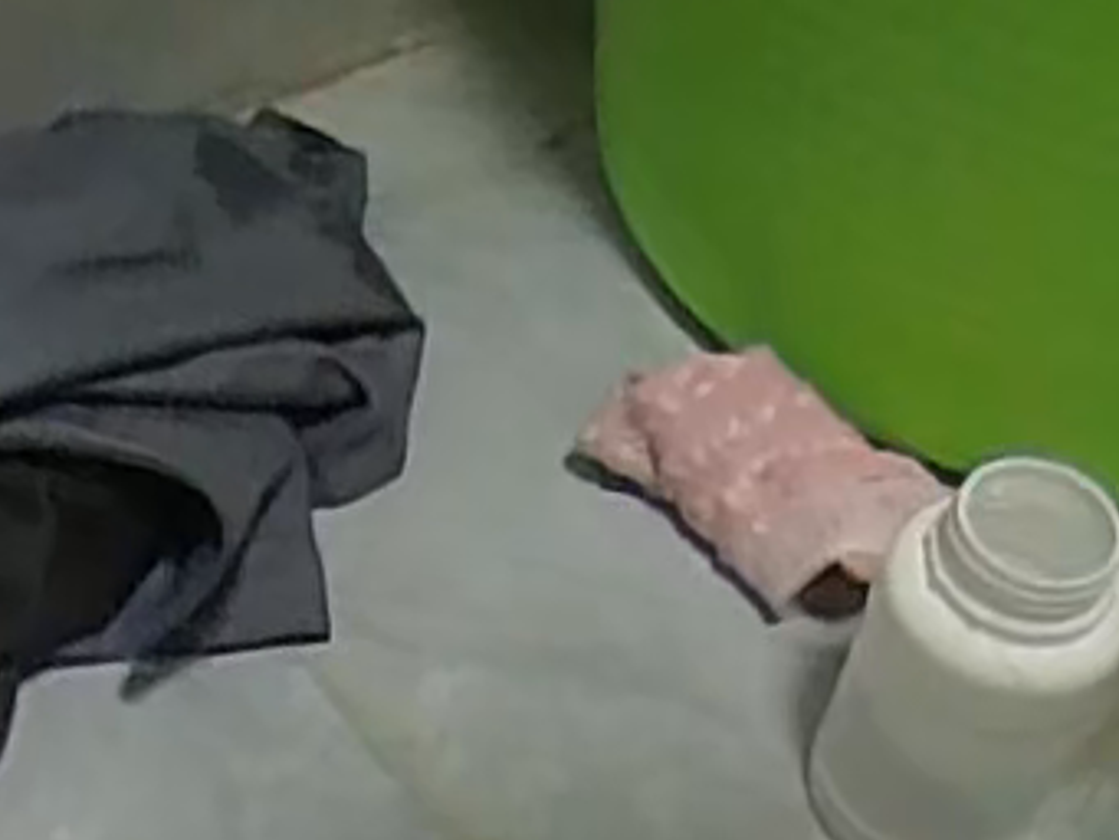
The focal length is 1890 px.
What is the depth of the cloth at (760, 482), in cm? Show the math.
Edges: (625, 380), (878, 572)
True size ≈ 9.9 cm
Size in pixels = sqrt((878 - 625)^2 + (572 - 380)^2) = 318 px
Distance from the camera = focal length * true size / size in pixels = 1890 * 9.9 / 318 = 58.8 cm
